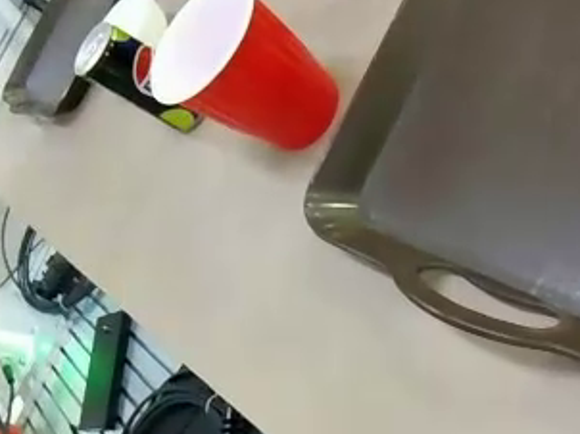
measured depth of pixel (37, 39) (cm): 103
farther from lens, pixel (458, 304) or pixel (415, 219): pixel (415, 219)
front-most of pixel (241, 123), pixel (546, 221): pixel (546, 221)
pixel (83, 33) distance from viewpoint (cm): 93
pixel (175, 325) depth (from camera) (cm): 52
